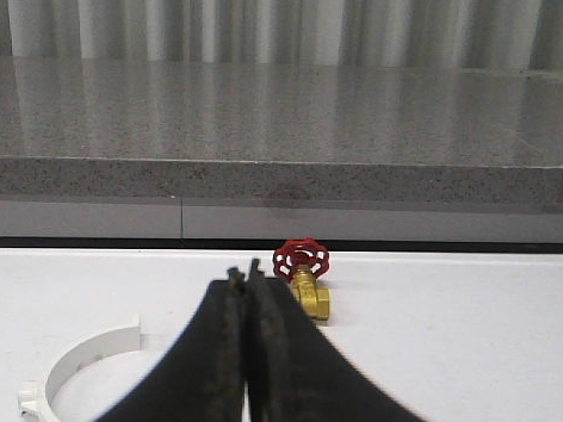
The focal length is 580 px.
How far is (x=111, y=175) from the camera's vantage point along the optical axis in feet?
1.855

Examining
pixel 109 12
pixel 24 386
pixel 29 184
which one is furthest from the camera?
pixel 109 12

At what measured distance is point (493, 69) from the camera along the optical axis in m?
1.155

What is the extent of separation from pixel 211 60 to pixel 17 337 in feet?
2.420

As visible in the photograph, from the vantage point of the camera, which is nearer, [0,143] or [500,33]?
[0,143]

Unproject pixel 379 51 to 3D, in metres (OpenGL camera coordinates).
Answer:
(0.186, 0.303, -1.115)

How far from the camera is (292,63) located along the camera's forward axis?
1.122 metres

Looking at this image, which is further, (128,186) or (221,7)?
(221,7)

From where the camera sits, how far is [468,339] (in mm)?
483

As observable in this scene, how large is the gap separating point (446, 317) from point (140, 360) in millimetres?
256

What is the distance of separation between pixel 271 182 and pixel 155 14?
584 millimetres

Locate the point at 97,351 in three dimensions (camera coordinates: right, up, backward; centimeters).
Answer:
(-13.7, -10.4, -43.5)

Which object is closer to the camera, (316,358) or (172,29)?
(316,358)

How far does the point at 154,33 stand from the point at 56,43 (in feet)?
0.686

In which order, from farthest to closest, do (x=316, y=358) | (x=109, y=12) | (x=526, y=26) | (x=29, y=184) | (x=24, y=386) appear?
1. (x=526, y=26)
2. (x=109, y=12)
3. (x=29, y=184)
4. (x=24, y=386)
5. (x=316, y=358)

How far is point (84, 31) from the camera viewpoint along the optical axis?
3.311 ft

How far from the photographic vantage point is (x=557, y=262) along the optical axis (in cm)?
61.5

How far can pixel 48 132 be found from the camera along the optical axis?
63.5 centimetres

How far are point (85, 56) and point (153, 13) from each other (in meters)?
0.150

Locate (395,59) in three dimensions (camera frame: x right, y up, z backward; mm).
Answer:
(214, 287, -1109)

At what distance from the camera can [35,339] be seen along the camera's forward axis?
1.482 feet

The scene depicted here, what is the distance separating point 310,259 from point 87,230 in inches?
9.39

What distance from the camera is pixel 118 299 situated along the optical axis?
0.510m
